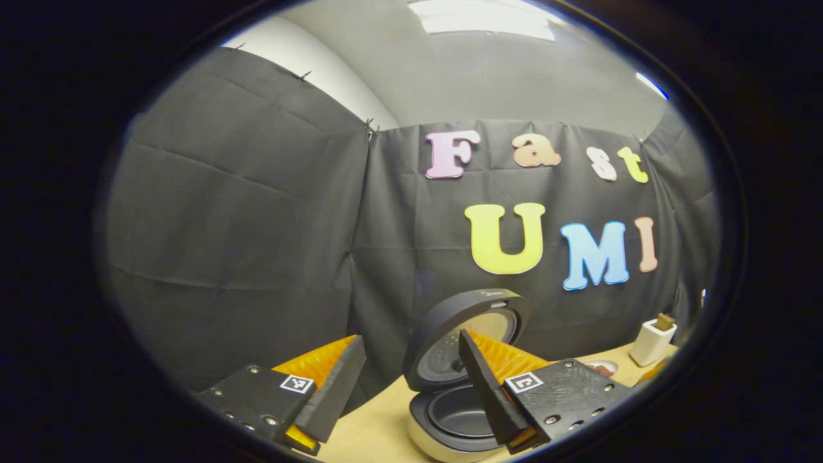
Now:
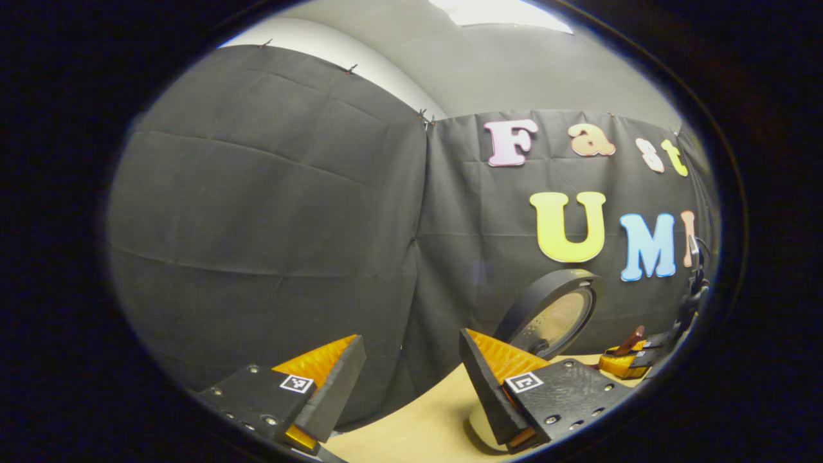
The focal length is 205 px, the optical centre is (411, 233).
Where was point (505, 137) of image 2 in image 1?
[445, 149]
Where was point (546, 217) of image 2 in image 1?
[481, 229]
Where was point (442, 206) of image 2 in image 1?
[377, 218]
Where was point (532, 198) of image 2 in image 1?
[467, 210]
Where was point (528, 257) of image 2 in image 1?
[462, 270]
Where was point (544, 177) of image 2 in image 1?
[481, 189]
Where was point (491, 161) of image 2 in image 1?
[429, 173]
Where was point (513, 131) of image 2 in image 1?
[454, 142]
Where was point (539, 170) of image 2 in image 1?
[476, 182]
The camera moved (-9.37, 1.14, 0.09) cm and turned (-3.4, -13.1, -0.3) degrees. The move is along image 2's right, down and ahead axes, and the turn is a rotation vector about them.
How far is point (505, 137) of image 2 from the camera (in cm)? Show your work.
Same point in image 1: (445, 149)
Lens distortion: too large to triangulate
Estimated depth ≈ 91.8 cm
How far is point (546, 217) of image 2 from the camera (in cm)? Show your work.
Same point in image 1: (481, 229)
Lens distortion: too large to triangulate
Estimated depth ≈ 73.9 cm
